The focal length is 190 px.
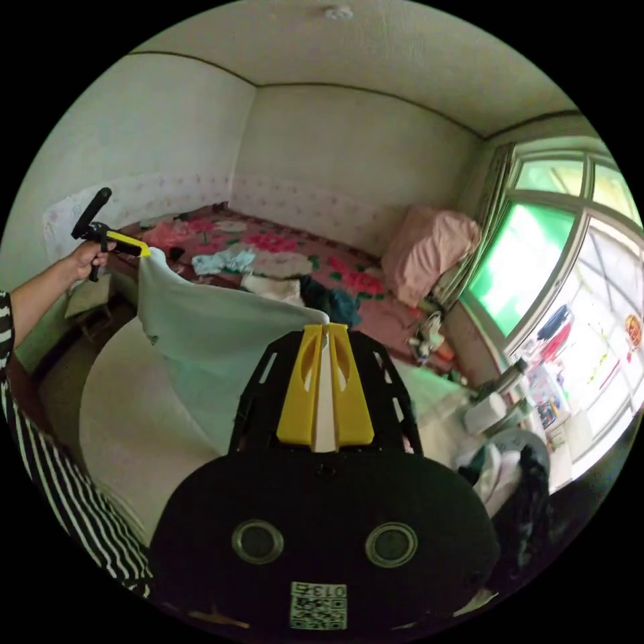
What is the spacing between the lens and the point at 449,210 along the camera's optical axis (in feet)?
3.822

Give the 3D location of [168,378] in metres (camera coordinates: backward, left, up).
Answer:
(-0.412, 0.431, -0.142)

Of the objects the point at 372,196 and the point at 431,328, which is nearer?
the point at 431,328

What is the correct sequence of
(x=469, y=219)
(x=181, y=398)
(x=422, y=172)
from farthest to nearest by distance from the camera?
(x=422, y=172) > (x=469, y=219) > (x=181, y=398)

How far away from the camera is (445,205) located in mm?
1476

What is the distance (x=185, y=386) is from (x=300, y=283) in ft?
2.397

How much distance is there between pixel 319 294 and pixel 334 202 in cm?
141.4

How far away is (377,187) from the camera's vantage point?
1.581 metres

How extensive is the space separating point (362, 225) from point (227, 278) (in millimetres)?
1565

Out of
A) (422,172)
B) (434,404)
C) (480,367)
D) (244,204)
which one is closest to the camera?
(434,404)

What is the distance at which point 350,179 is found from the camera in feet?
5.225

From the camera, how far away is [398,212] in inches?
65.76

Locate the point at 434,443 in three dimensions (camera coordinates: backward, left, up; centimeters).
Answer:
(-45.7, -34.2, -35.6)

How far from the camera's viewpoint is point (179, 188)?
1247mm

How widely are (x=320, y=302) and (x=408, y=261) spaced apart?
831 millimetres

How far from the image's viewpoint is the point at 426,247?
1.163m

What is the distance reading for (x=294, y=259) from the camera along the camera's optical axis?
52.22 inches

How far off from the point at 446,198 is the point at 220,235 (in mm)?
2219

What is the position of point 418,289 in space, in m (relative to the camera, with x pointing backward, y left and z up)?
(-1.302, -0.715, 0.288)

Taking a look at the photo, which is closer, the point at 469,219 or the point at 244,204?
the point at 469,219

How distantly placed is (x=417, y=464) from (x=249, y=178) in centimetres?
265.4

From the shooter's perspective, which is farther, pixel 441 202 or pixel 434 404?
pixel 441 202

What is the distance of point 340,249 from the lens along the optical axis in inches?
71.11
